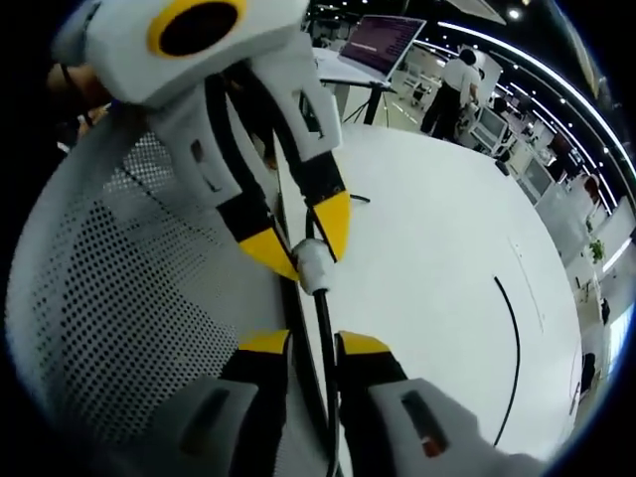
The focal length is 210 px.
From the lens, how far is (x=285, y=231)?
0.307 meters

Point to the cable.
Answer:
[323, 313]

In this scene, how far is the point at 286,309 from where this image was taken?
0.794 ft

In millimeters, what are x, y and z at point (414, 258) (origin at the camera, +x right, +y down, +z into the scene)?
(152, 28, 306)

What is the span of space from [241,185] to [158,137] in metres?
0.046

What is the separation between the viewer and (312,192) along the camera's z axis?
0.096 metres

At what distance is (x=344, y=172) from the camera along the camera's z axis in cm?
39.5

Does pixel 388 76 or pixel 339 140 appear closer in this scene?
pixel 339 140

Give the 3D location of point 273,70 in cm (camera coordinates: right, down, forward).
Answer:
(-1.8, -6.9, 6.2)

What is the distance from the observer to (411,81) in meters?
3.356

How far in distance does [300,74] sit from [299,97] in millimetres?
11

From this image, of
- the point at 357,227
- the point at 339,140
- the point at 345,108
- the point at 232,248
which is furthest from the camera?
the point at 345,108

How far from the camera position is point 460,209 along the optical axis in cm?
40.9

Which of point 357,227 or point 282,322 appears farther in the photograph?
point 357,227

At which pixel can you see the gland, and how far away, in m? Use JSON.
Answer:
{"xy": [311, 266], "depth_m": 0.105}

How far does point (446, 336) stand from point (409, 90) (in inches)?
203.83

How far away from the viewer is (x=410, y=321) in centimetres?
24.8

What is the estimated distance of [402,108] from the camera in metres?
3.269

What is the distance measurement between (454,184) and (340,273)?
438 millimetres
